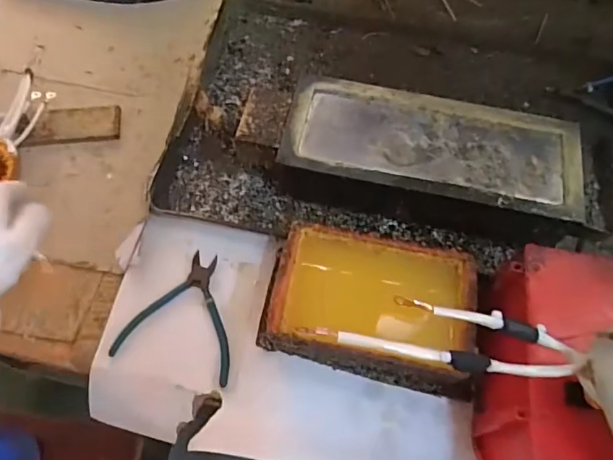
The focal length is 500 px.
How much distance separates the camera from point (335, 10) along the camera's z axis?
806 millimetres

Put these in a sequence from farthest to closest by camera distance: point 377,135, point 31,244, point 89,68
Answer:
1. point 89,68
2. point 377,135
3. point 31,244

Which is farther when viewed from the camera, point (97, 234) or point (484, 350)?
point (97, 234)

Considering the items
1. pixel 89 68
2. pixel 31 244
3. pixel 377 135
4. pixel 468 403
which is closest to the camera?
pixel 31 244

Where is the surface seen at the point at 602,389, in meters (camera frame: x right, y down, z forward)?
(0.208, 0.112, 0.350)

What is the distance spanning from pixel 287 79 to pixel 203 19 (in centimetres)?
14.7

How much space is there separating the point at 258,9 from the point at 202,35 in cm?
13.5

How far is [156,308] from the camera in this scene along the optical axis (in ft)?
1.801

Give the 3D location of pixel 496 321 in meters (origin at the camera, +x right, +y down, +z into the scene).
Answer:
(0.147, 0.071, 0.385)

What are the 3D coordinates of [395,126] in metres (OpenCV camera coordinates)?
(0.105, -0.123, 0.589)

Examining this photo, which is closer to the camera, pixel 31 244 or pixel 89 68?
pixel 31 244

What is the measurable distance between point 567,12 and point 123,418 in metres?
0.900

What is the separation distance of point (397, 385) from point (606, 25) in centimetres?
70.6

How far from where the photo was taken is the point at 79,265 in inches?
23.48

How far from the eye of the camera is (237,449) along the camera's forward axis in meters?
0.492

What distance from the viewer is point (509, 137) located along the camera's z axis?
58.9cm

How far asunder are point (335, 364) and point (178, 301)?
0.186 metres

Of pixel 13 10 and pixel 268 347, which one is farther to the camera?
pixel 13 10

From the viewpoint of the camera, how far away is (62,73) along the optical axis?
2.412 feet

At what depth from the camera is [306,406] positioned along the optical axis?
1.691ft

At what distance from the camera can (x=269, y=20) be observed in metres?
0.777

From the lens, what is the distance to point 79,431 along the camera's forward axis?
59.5 cm

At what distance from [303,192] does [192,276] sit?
0.173 metres
